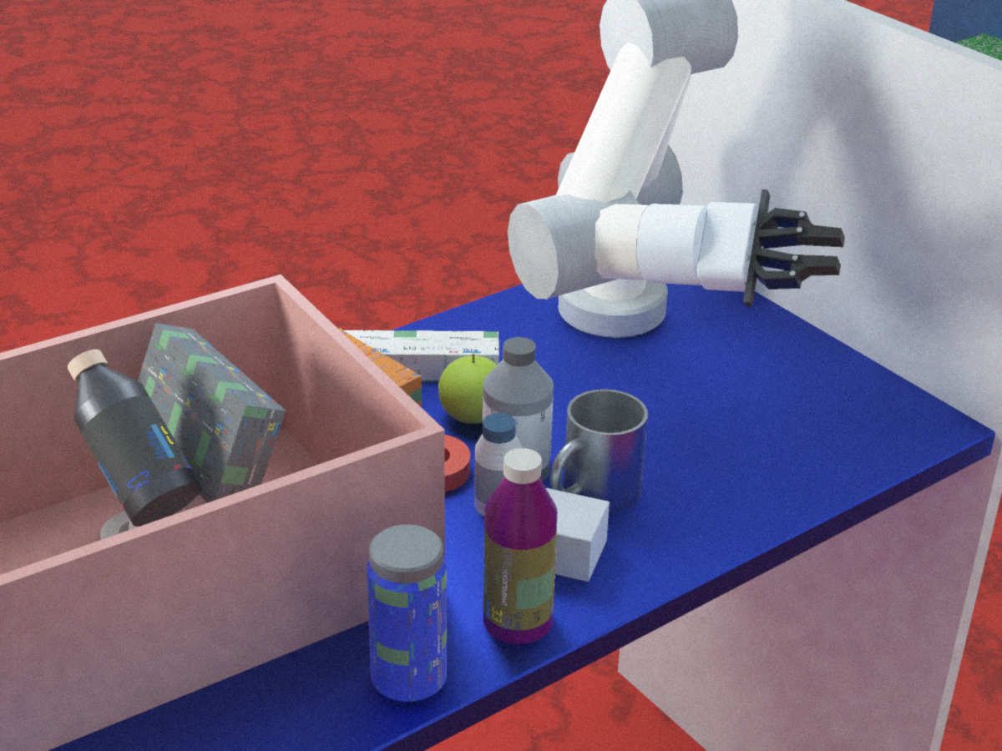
Query: how about the box at <210, 410>, is it farther than 2 meters from the camera
(Y/N)
Result: N
Query: Which is closer to where the photo was taken from, the surface at <355, 400> or the jar at <407, 612>?
Result: The jar at <407, 612> is closest.
Query: What's the camera depth reading for the mug at <602, 453>?
Result: Somewhere near 1.42 meters.
Query: Taking depth into account, what's the distance between the jar at <407, 612> and the surface at <355, 400>?
Result: Straight line: 0.26 meters.
Query: What is the direct line distance between the box at <210, 410> and the bottle at <130, 441>?
Result: Best guess: 0.08 meters.
Query: Estimate how far from the lens the surface at <149, 305> is.
Result: About 3.20 meters.
